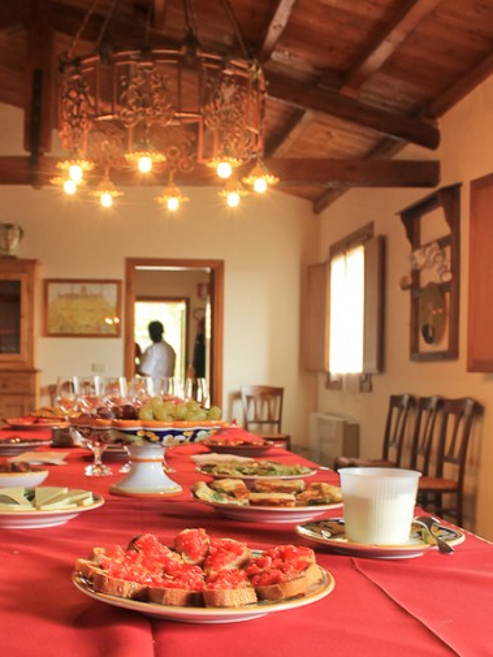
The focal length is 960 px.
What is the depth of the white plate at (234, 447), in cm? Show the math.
Edge pixels: (204, 445), (273, 445)
Physical size ≈ 23.6 cm
Size in the image = 273 - 204 = 69 px
Distance = focal length · physical size / size in the image = 960 · 23.6 / 69 = 328.3 cm
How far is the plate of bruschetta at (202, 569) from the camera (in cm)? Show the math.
Edge pixels: (72, 574), (332, 576)
Physical size ≈ 31.7 cm
Size in the image = √((332 - 72)² + (576 - 574)²) = 260 px
Distance = focal length · physical size / size in the image = 960 · 31.7 / 260 = 117.0 cm
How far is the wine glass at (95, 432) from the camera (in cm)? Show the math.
Edge pixels: (87, 394), (102, 476)
Physical size ≈ 21.3 cm
Size in the image = √((102 - 87)² + (476 - 394)²) = 83 px
Distance = focal length · physical size / size in the image = 960 · 21.3 / 83 = 246.4 cm
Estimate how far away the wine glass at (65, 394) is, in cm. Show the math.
Edge pixels: (73, 377), (70, 417)
Physical size ≈ 11.6 cm
Size in the image = √((73 - 70)² + (417 - 377)²) = 40 px
Distance = focal length · physical size / size in the image = 960 · 11.6 / 40 = 278.4 cm
